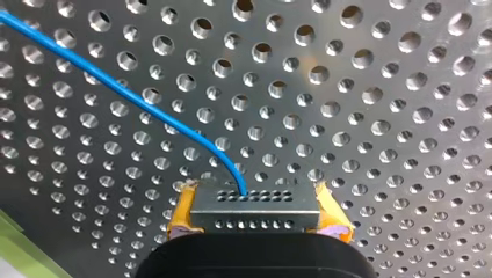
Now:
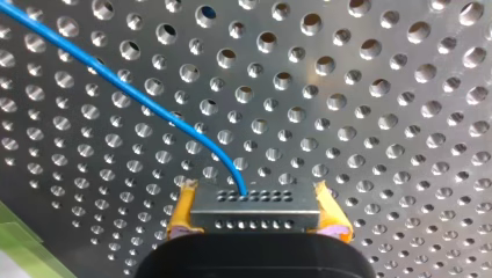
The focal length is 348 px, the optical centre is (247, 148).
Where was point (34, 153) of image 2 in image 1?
[33, 161]
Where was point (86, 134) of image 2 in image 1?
[85, 142]
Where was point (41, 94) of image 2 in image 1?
[40, 104]
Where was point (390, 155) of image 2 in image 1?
[383, 160]
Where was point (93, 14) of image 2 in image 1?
[90, 26]
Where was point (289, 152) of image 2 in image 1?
[285, 157]
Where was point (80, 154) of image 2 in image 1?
[80, 162]
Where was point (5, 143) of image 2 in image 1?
[5, 151]
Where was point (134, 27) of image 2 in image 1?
[131, 38]
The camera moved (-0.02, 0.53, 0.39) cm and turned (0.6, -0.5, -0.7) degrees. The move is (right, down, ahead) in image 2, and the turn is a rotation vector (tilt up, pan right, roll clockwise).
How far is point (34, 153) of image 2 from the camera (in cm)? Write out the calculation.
Same point in image 1: (33, 161)
Lens distortion: small
Without the rotation = (33, 161) rotated by (-0.6, 0.5, 0.7) degrees = (37, 162)
Parallax in y = 162 - 153 = 9 px, too small to triangulate
Depth ~ 20.8 cm
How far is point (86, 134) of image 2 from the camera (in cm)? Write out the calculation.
Same point in image 1: (85, 142)
Lens distortion: small
Without the rotation = (85, 142) rotated by (-0.6, 0.5, 0.7) degrees = (89, 144)
Parallax in y = 144 - 134 = 10 px
Pixels from centre = 144 - 148 = -4 px
Depth = (focal length * move down - pixels from centre * move ahead) / parallax = (348 * 0.53 - (-4) * 0.39) / 10 = (184.44 - (-1.56)) / 10 = 186 / 10 = 18.6 cm
